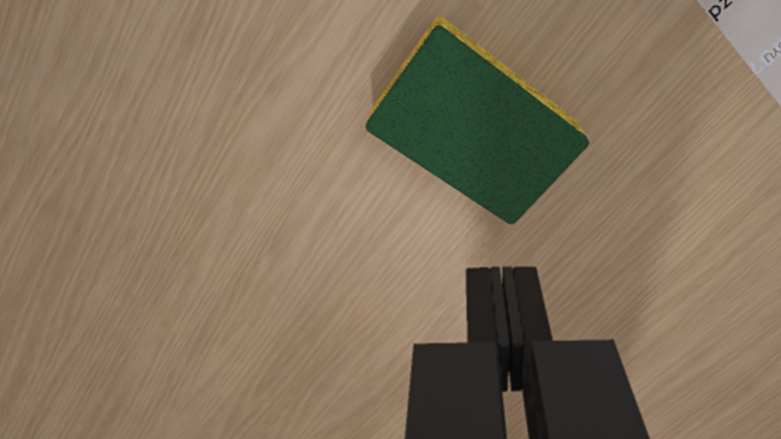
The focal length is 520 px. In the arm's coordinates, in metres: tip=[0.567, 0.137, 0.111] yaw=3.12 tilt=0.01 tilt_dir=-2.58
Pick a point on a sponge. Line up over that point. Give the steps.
Sponge: at (475, 123)
Spot straight below the gripper: (479, 131)
Gap right in the image ≈ -0.002 m
Gap up in the image ≈ 0.005 m
Image right, in the arm's axes = (cos(yaw), sin(yaw)) = (cos(3.12), sin(3.12)) = (-1.000, 0.022)
Image up, in the arm's axes = (-sin(yaw), cos(yaw)) = (-0.022, -1.000)
Move = gap right × image right + gap up × image up = -0.002 × (-1.000, 0.022) + 0.005 × (-0.022, -1.000) = (0.002, -0.005) m
Target = tip + move = (0.567, 0.137) + (0.002, -0.005) = (0.569, 0.132) m
Length of the move = √(0.002² + (-0.005)²) = 0.005 m
Already lined up (within 0.02 m)? 0.005 < 0.02, so yes
